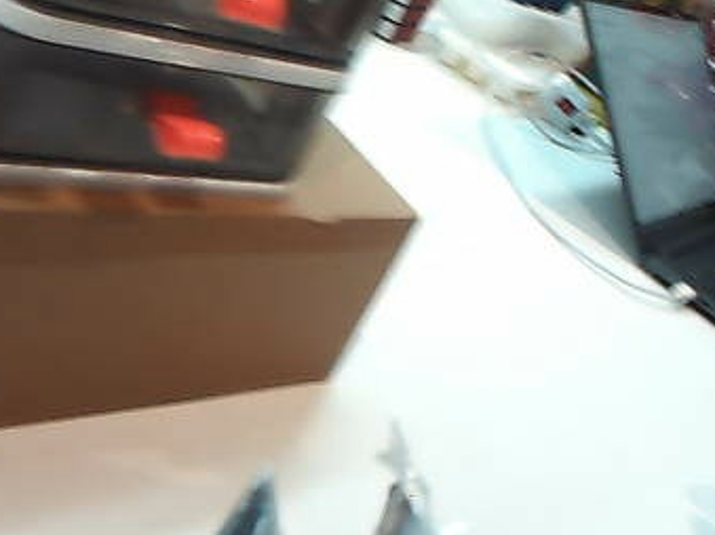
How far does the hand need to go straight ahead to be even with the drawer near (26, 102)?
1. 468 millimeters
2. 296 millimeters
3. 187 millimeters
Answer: 3
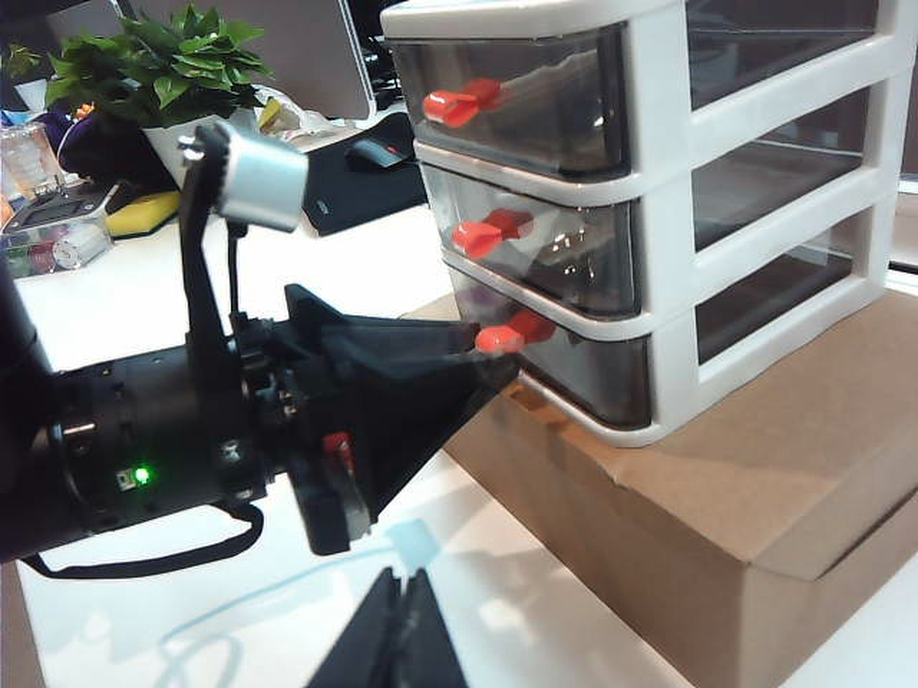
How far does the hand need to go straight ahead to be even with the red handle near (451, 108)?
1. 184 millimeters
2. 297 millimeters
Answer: 1
